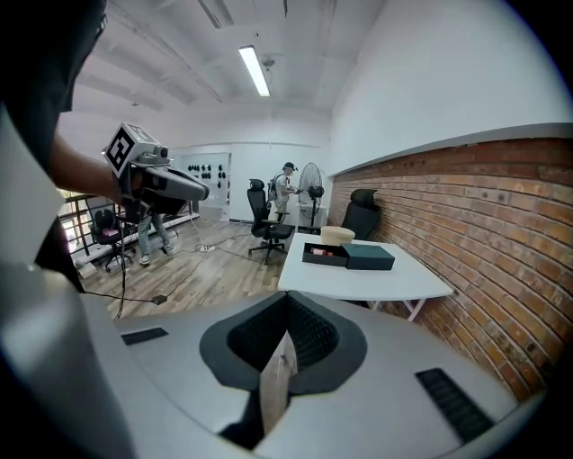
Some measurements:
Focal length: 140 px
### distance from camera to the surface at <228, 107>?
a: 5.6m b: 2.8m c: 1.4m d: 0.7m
b

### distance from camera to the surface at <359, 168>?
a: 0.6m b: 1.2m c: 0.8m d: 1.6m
d

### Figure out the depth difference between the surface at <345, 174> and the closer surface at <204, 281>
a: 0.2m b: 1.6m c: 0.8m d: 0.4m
c

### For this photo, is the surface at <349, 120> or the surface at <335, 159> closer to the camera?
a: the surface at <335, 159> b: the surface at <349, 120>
b

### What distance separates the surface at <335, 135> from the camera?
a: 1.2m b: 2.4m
b

